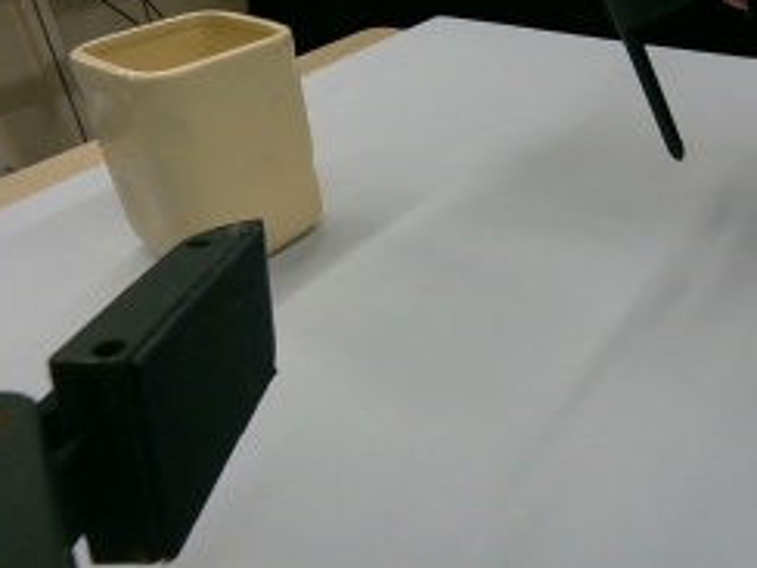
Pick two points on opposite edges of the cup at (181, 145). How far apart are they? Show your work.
Actual size ≈ 9.8 cm
Opposite edges: (106, 164), (305, 114)
Apparent size = √((305 - 106)² + (164 - 114)²) = 205 px
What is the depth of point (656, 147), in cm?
44.6
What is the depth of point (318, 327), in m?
0.30
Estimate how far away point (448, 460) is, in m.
0.24
